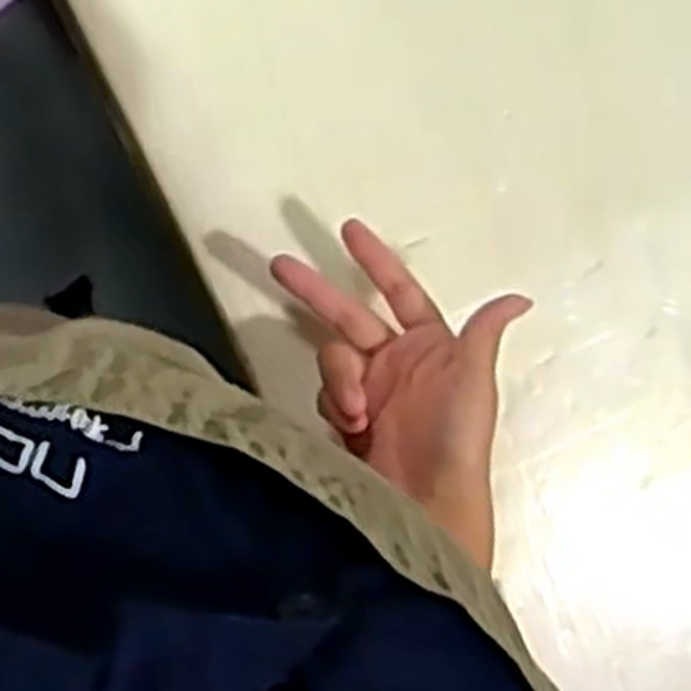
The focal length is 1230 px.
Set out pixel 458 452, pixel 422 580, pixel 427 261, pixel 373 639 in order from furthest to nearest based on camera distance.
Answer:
1. pixel 427 261
2. pixel 458 452
3. pixel 422 580
4. pixel 373 639

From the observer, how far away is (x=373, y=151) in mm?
631

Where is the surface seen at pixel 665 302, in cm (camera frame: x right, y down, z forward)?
(16.9, -2.3, 66.1)

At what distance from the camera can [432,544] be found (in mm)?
338

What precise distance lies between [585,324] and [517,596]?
0.149 metres

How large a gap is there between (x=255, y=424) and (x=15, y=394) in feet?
0.234

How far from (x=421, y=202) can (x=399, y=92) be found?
57 mm

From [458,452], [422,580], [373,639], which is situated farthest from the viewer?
[458,452]

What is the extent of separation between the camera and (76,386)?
27.9cm

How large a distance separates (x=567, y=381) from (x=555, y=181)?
0.345 feet

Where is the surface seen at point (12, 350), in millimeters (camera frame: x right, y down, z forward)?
(-78, 1, 286)

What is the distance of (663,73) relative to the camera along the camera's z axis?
2.161 ft

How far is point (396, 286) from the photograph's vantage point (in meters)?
0.595

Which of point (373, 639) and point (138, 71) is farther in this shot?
point (138, 71)

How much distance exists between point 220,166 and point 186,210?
2.8 cm

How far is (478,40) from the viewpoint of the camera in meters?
0.638

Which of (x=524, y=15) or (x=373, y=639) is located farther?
(x=524, y=15)

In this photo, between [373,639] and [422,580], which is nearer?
[373,639]

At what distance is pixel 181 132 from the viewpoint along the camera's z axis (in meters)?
0.610

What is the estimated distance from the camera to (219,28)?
2.009 ft

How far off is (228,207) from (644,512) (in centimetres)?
27.5

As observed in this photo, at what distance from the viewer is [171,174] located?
61.1 cm

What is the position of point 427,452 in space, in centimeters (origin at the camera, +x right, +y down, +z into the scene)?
(3.7, 4.9, 56.3)
